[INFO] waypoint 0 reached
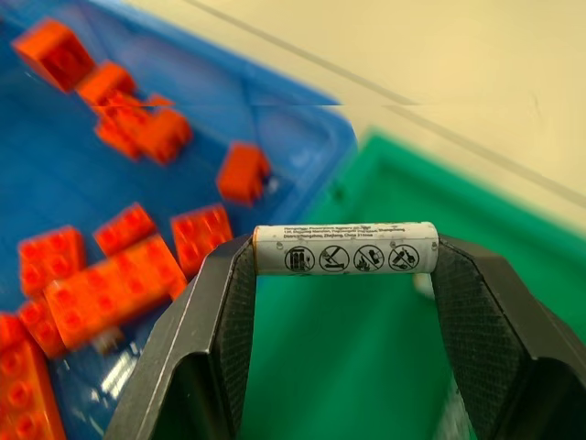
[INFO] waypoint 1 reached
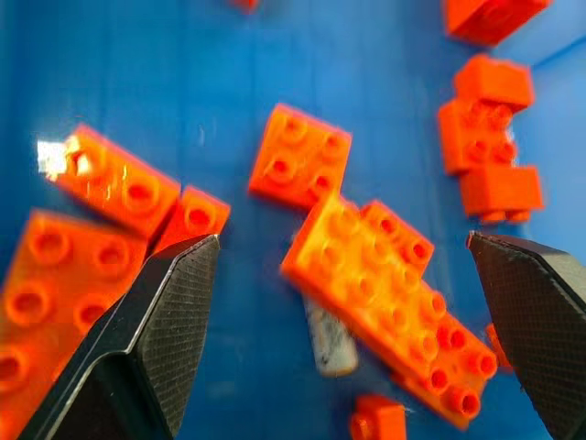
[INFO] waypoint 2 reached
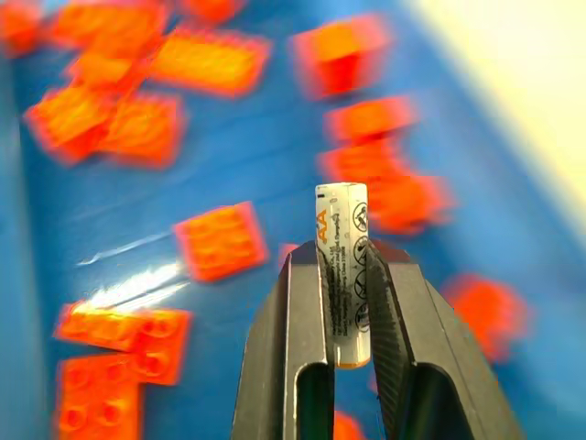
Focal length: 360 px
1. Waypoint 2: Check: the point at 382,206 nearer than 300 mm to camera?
yep
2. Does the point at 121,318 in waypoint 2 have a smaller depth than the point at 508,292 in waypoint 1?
nope
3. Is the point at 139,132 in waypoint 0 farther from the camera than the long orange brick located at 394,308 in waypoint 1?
yep
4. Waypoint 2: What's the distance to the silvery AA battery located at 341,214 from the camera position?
94 mm
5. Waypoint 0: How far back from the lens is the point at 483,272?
70 mm
